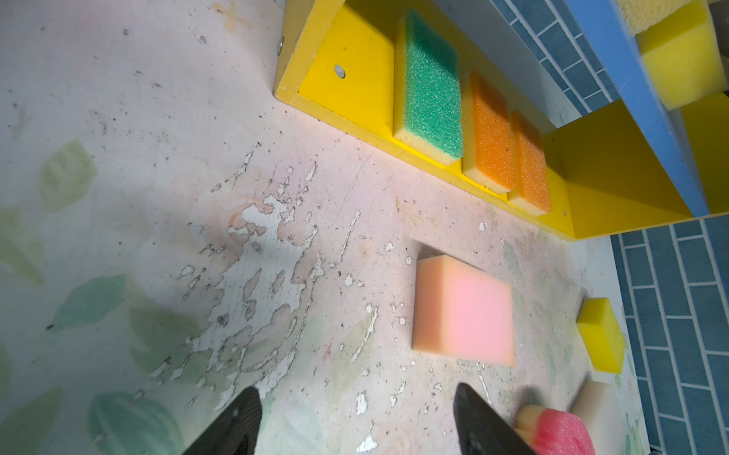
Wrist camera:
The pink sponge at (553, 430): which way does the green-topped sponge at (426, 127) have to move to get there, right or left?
right
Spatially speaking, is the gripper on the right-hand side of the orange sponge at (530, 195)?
no
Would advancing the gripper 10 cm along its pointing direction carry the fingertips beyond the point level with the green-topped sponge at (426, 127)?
no
